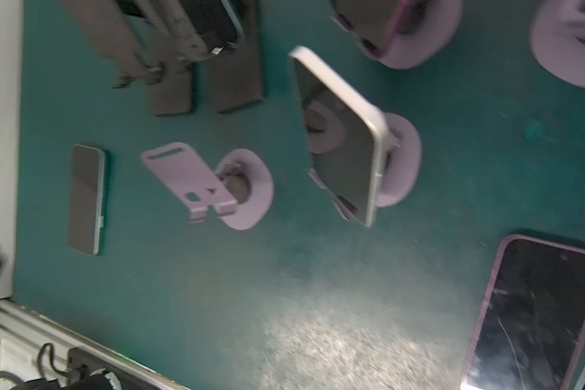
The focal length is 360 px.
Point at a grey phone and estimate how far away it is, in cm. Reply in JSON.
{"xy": [87, 156], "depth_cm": 51.6}
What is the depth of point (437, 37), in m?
0.314
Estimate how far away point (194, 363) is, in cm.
46.1
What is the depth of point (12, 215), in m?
0.631
